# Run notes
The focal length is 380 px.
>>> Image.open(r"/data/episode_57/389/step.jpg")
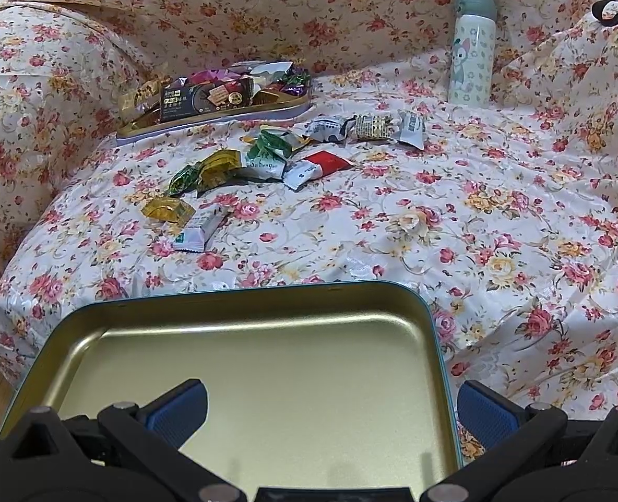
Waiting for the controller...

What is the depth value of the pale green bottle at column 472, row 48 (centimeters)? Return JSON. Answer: {"result_cm": 48.1}
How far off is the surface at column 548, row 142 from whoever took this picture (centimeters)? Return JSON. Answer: {"result_cm": 43.4}
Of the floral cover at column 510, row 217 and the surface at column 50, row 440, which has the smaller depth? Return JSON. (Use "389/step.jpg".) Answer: {"result": "surface at column 50, row 440"}
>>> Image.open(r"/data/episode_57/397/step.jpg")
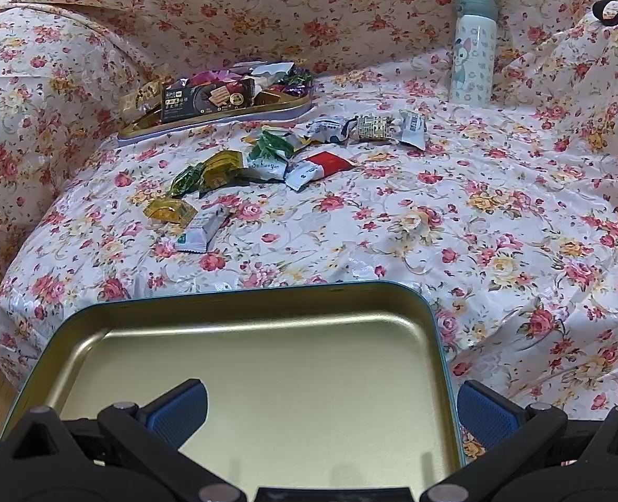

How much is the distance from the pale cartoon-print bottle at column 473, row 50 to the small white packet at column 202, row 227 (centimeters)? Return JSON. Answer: {"result_cm": 45.3}
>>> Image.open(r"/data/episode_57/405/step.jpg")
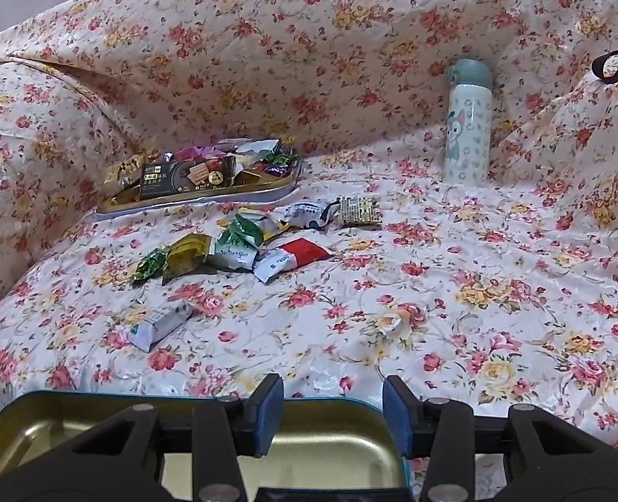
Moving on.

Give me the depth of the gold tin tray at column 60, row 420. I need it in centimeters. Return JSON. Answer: {"result_cm": 24.5}
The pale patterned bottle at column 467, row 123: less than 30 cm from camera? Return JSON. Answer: {"result": false}
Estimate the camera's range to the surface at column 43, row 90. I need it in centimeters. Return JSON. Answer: {"result_cm": 50.0}
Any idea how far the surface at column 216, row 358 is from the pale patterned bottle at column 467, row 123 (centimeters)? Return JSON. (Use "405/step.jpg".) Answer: {"result_cm": 43.8}
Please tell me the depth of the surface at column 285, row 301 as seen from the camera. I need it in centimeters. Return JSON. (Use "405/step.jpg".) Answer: {"result_cm": 32.5}
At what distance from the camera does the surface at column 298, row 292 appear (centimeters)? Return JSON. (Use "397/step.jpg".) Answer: {"result_cm": 28.0}
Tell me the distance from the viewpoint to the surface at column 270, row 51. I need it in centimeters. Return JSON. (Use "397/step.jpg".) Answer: {"result_cm": 62.3}
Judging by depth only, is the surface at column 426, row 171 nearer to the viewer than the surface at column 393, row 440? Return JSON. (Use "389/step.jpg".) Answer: {"result": false}
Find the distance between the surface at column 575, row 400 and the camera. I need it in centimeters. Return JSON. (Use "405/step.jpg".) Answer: {"result_cm": 19.8}
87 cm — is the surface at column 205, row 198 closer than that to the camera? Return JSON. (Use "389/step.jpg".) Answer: {"result": true}
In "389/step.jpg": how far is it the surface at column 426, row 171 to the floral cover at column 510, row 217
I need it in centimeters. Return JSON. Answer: {"result_cm": 10.6}
